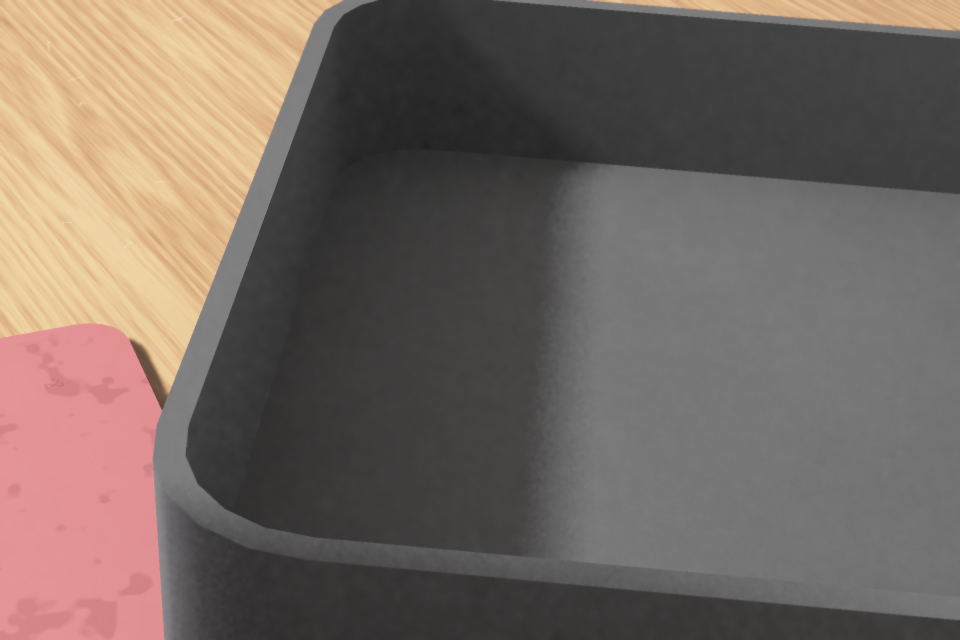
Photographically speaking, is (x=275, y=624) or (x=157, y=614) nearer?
(x=275, y=624)

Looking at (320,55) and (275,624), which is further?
(320,55)

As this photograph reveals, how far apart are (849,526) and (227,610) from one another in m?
0.12

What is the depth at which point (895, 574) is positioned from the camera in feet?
0.91

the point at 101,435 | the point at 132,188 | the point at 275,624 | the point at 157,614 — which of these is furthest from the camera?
the point at 132,188

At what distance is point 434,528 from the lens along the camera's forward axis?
27.9 centimetres

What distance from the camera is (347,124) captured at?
37.6cm

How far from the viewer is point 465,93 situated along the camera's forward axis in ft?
1.26

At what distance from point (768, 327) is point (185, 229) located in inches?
5.07

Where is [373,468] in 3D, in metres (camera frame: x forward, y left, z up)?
(0.291, 0.019, -0.026)

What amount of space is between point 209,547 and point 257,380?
0.251 ft

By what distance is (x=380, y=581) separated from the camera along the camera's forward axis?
21.5 cm

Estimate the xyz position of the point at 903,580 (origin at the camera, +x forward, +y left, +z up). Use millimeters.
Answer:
(275, -70, -43)

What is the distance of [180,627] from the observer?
0.771ft

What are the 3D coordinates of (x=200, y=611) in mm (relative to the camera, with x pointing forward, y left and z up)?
(227, 38, -40)

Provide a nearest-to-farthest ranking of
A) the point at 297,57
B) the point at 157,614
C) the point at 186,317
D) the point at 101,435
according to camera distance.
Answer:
1. the point at 157,614
2. the point at 101,435
3. the point at 186,317
4. the point at 297,57

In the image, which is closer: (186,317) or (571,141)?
(186,317)

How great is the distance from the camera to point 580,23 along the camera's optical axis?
0.37m

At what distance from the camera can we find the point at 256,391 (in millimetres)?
293

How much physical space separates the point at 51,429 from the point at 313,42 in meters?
0.10

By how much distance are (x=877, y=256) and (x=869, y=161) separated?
0.108 ft

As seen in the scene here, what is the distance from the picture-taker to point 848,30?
368mm

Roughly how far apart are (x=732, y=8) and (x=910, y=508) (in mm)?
234
